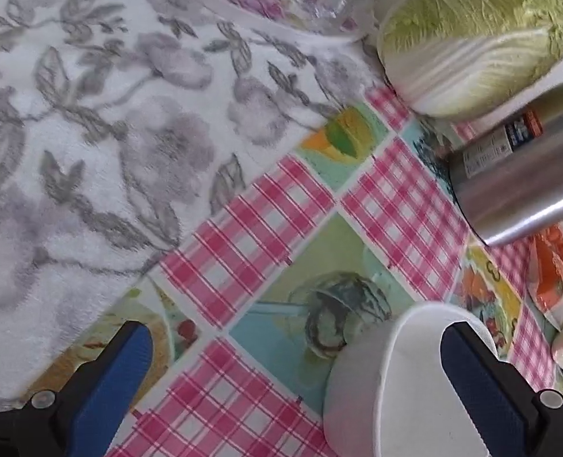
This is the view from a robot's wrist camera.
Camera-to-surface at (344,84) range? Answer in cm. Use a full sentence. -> In camera coordinates, the surface at (344,84) has a depth of 31.0 cm.
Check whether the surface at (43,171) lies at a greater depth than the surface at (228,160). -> No
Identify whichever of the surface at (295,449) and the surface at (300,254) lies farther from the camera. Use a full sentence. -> Between the surface at (300,254) and the surface at (295,449), the one that lies farther from the camera is the surface at (300,254).
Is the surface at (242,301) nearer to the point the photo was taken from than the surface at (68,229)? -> No
